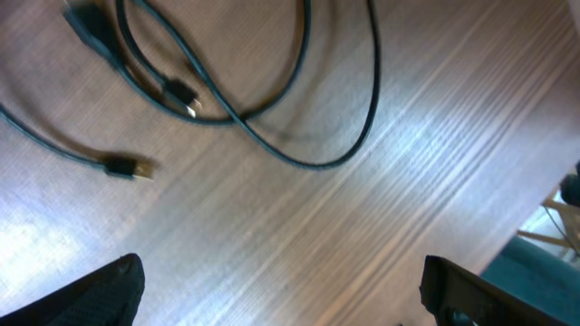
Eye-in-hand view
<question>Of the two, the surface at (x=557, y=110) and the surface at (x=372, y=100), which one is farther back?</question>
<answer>surface at (x=557, y=110)</answer>
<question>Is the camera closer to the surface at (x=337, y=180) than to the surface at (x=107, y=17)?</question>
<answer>no</answer>
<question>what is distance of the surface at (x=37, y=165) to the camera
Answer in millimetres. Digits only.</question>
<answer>206</answer>
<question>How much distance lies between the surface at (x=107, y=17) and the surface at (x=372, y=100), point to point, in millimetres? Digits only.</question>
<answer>220</answer>
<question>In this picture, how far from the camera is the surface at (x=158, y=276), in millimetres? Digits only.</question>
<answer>257</answer>
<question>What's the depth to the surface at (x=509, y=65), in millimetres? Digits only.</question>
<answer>319</answer>
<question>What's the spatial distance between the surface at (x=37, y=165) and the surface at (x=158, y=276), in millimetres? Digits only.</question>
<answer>128</answer>
